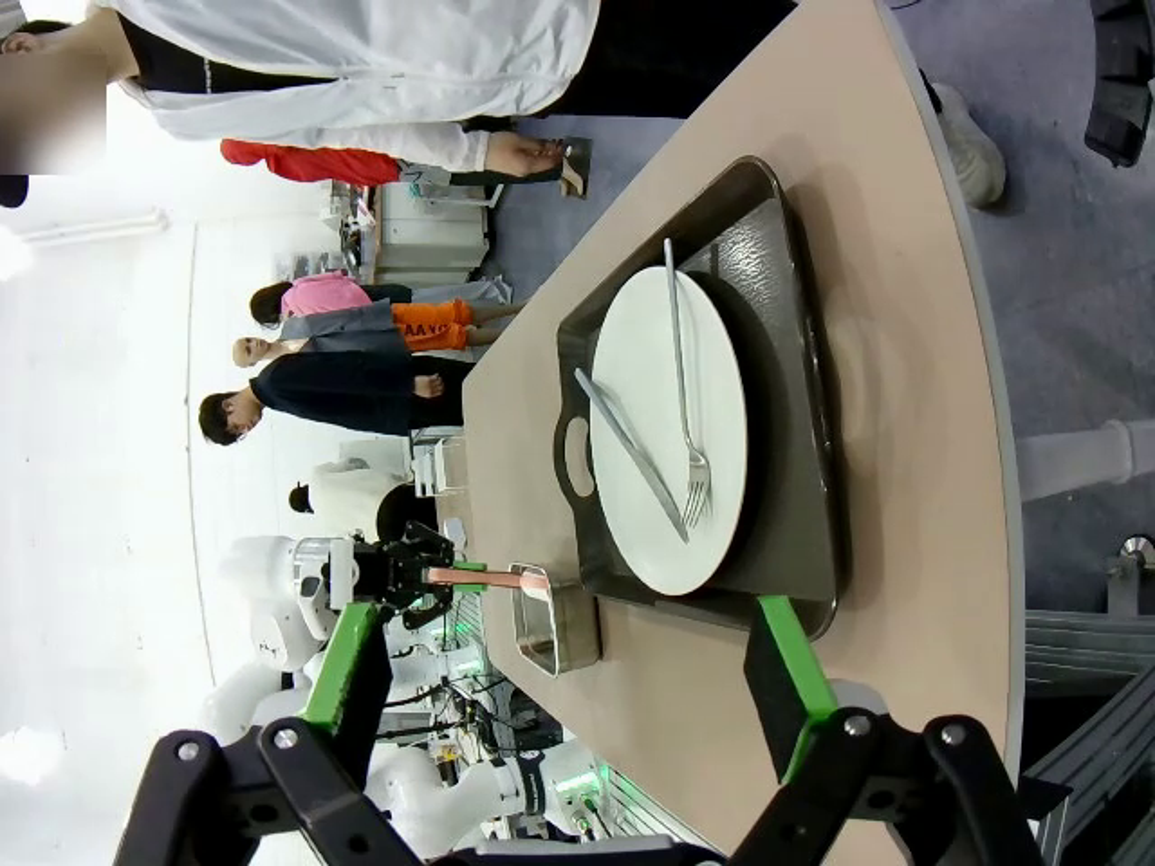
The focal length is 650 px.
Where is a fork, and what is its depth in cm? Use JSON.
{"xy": [699, 468], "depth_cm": 46.9}
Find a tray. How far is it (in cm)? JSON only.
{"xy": [740, 242], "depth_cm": 42.1}
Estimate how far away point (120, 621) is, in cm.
391.6
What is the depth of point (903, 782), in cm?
9.3
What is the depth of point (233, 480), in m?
4.527
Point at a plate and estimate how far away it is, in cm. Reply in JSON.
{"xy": [636, 374], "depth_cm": 55.3}
